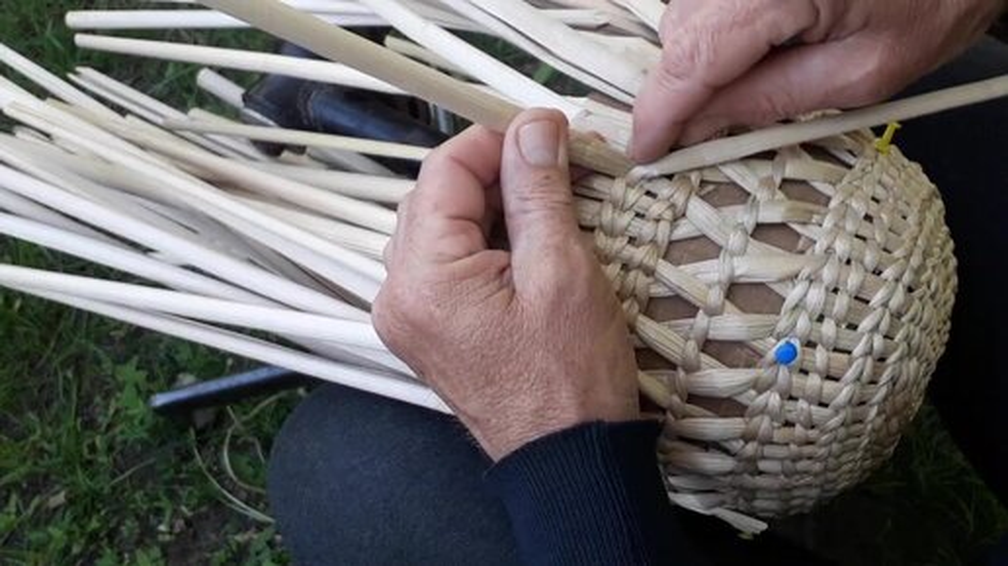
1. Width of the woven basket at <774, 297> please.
17.0 cm
